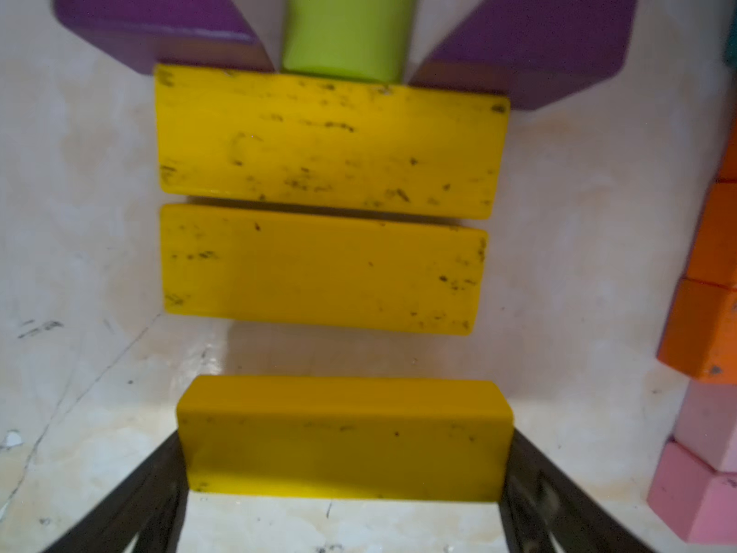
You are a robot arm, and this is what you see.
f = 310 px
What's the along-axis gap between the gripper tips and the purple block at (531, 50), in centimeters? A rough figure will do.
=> 2 cm
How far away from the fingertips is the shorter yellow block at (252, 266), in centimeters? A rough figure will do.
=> 6 cm
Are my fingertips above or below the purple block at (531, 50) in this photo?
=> below
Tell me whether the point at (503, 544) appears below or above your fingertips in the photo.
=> below
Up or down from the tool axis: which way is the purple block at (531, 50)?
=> up
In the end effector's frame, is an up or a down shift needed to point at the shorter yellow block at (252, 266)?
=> up
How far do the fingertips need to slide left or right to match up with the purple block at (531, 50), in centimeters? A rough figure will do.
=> right: 4 cm
